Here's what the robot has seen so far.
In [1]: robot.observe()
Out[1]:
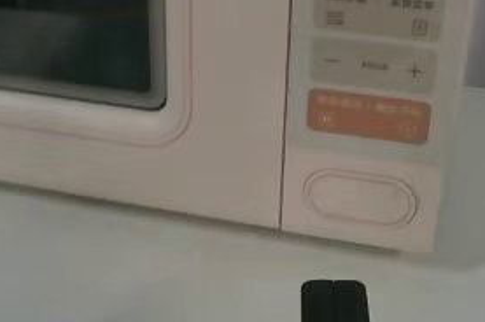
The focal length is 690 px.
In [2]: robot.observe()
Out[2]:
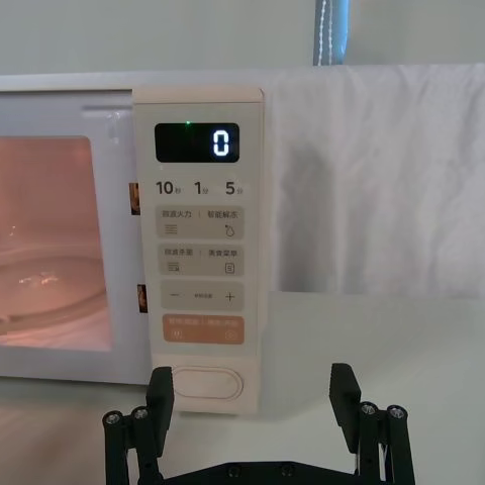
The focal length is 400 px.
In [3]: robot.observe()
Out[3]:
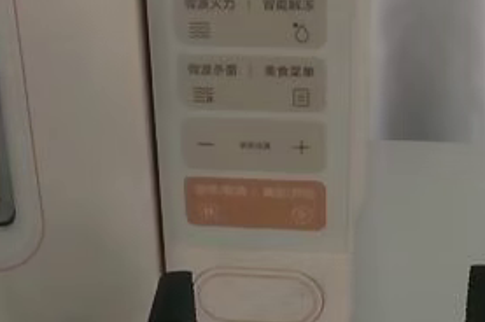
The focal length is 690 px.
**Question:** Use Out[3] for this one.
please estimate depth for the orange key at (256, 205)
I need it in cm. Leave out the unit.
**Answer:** 28.8

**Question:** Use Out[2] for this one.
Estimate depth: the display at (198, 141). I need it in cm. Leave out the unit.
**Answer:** 24.7

